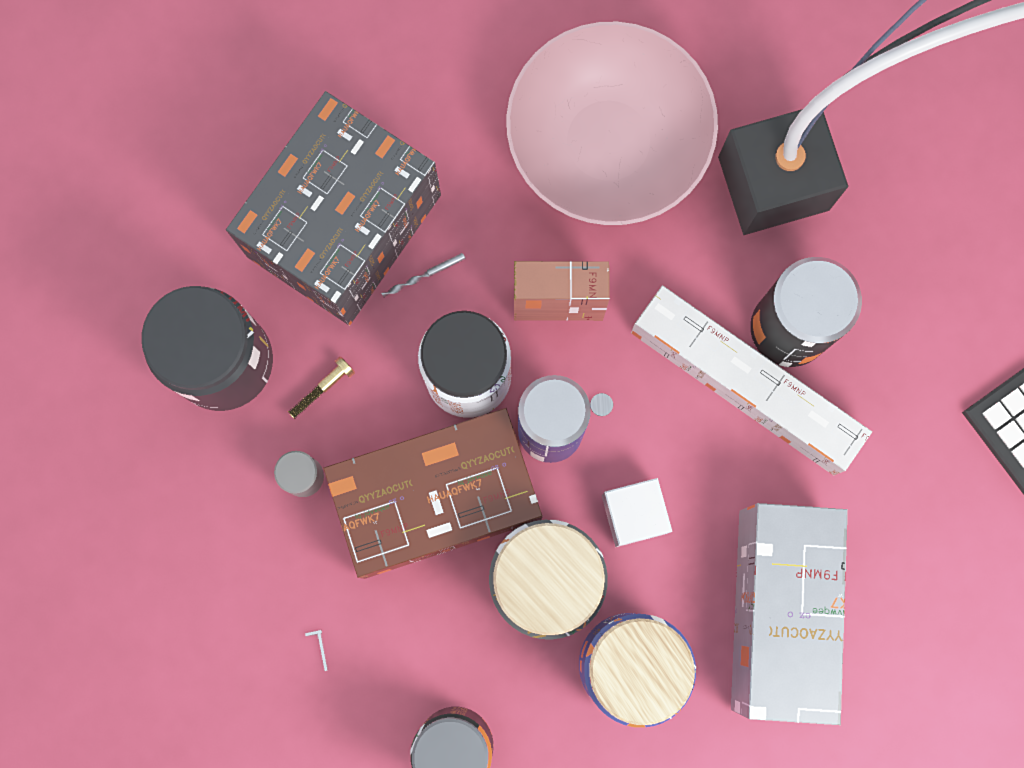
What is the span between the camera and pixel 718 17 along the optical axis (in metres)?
1.260

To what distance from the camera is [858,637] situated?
1183 millimetres

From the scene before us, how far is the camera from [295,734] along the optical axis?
1.174 meters

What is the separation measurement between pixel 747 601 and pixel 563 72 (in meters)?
0.461

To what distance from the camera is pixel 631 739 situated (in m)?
1.172

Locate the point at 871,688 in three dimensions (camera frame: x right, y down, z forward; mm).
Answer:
(288, 244, 1177)

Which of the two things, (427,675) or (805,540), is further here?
(427,675)

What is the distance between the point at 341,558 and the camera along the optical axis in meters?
1.194

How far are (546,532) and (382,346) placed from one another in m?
0.231

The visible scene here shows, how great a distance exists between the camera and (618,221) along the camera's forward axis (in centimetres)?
118.2

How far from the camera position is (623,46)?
1.225m

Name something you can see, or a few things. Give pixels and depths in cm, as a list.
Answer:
- can [806,311]: 109.8 cm
- box [432,494]: 114.4 cm

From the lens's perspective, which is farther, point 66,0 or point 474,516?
point 66,0

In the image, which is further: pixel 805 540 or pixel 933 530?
pixel 933 530

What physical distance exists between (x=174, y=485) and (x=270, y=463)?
8.0 cm

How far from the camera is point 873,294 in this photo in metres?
1.225

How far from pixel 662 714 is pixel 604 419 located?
26.2 cm

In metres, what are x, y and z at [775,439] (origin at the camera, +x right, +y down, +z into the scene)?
(0.216, 0.046, 1.207)
